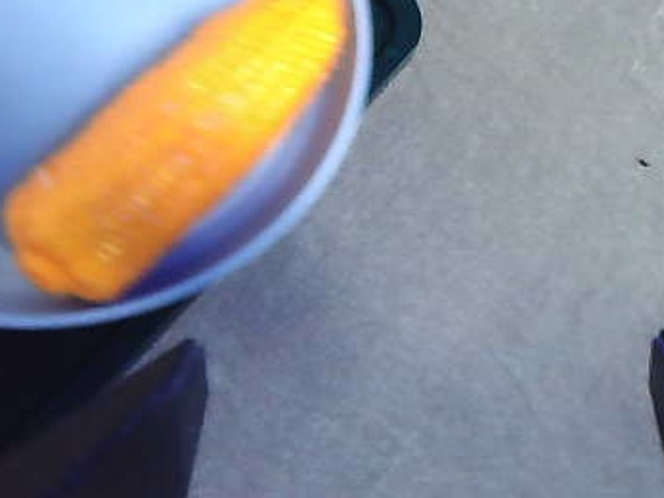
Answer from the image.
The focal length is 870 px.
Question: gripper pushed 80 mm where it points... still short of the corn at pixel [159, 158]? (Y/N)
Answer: Y

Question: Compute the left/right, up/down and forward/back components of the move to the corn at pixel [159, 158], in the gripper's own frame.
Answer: The gripper should go 88 mm left, 29 mm down and 154 mm forward.

